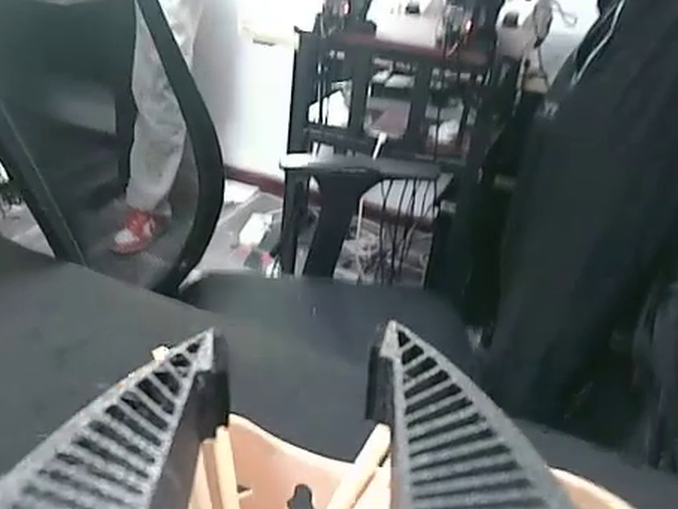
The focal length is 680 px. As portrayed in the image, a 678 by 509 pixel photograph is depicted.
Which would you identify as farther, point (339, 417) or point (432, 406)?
point (339, 417)

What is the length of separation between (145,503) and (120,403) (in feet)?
0.07

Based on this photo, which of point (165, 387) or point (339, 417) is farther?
point (339, 417)

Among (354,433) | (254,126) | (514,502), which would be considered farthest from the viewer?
(254,126)

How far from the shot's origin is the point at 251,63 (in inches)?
71.05

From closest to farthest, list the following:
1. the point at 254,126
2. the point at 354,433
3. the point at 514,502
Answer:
the point at 514,502, the point at 354,433, the point at 254,126

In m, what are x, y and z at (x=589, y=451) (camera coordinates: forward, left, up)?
(0.435, -0.151, -0.120)

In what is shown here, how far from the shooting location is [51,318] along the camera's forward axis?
487 millimetres

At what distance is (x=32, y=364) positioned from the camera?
1.457 feet

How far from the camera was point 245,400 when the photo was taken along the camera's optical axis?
436 millimetres

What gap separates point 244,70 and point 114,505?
183.1 cm

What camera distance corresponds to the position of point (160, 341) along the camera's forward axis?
47.8 centimetres

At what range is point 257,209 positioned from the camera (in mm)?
1840

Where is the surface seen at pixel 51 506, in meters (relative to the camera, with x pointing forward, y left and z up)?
(0.083, 0.036, -0.031)

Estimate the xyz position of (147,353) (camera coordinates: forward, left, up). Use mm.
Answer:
(466, 134, -69)

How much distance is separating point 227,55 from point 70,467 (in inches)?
72.06

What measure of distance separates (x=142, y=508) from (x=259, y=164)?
6.239ft

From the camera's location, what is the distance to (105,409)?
100mm

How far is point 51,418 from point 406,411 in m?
0.36

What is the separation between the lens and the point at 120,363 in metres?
0.46

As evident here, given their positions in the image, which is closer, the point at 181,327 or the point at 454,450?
the point at 454,450

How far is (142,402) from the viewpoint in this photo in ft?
0.34

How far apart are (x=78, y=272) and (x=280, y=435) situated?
0.23 m
